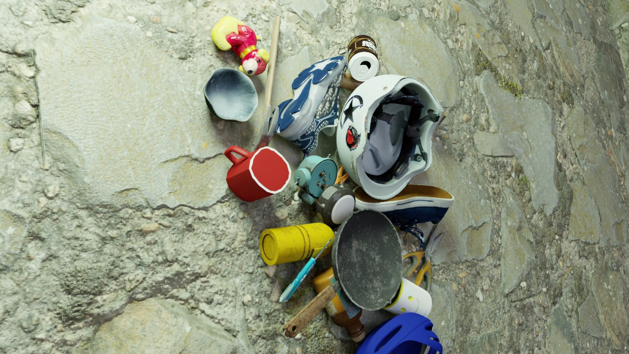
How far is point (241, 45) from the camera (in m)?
0.889
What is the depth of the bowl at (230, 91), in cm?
87.2
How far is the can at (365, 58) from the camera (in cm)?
107.7
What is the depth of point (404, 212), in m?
1.017
